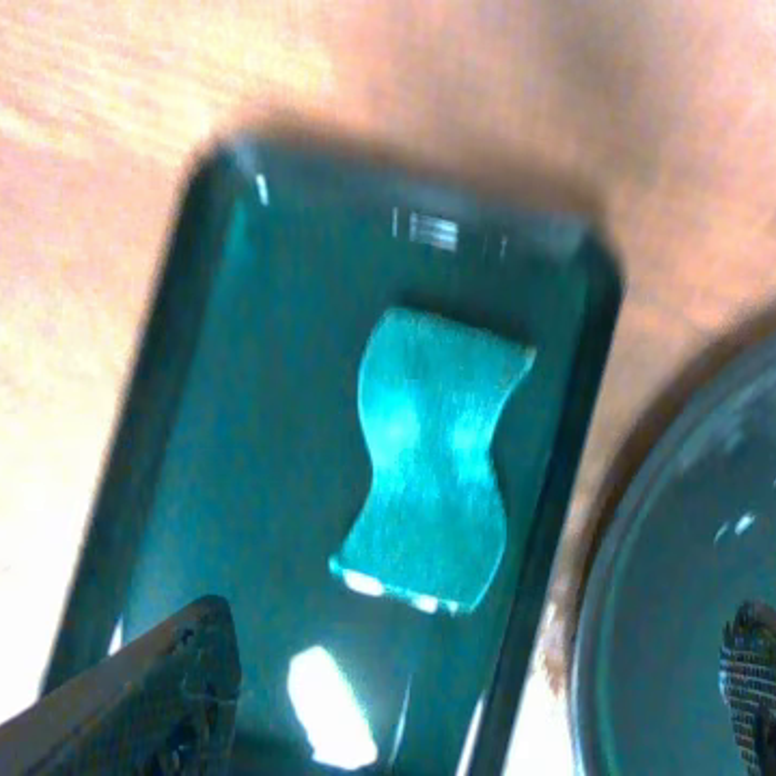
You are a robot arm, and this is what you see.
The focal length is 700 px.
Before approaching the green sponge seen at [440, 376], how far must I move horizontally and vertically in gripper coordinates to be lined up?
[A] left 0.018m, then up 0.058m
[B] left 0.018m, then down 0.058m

[B]

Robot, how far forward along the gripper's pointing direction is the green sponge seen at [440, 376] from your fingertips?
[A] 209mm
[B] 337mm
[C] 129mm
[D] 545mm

[A]

